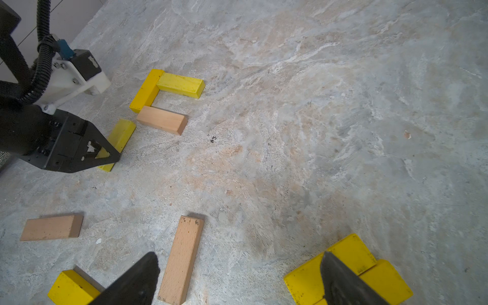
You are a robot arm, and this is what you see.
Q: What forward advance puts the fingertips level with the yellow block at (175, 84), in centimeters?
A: 27.7 cm
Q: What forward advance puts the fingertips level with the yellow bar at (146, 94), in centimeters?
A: 27.4 cm
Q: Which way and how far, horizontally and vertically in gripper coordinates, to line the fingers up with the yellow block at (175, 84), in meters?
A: left: 0.115 m, up: 0.066 m
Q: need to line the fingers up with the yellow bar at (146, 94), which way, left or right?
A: left
